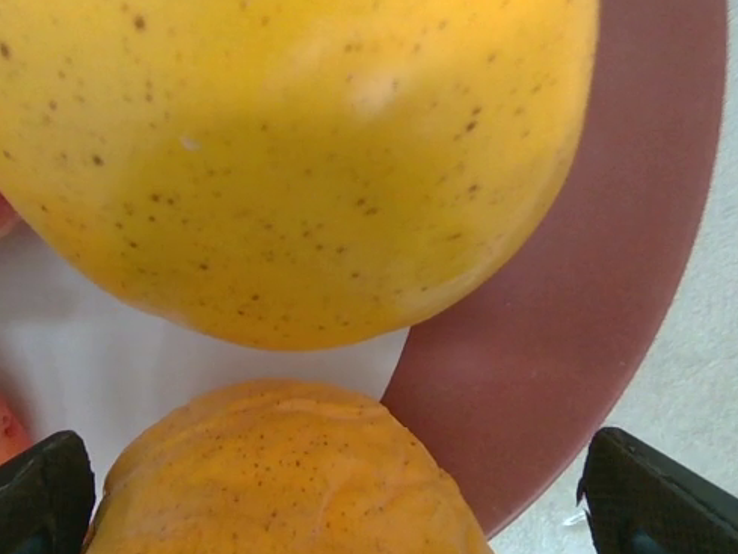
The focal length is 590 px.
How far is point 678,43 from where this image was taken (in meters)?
0.113

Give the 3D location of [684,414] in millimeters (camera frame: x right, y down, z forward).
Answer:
(67, 29, 130)

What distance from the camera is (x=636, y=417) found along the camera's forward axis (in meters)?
0.130

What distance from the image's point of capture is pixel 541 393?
123 mm

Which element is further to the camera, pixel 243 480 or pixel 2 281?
pixel 2 281

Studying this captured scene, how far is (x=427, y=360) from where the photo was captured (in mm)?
124

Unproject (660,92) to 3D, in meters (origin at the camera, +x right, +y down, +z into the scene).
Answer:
(0.056, -0.035, 0.115)

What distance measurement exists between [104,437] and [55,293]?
34 millimetres

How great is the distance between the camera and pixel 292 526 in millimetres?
62

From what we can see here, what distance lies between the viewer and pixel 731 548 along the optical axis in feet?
0.218

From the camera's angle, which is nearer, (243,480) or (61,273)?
(243,480)

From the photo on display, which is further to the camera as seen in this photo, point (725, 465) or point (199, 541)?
point (725, 465)

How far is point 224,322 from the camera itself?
6.4 cm

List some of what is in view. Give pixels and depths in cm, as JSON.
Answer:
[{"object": "orange fruit", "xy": [290, 501], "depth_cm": 6.5}, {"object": "larger yellow fruit", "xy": [261, 110], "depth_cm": 4.6}]

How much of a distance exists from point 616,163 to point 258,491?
0.301 ft

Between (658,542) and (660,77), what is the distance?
0.083 metres

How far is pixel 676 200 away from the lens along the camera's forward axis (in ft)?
0.385

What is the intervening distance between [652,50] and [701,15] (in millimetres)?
10
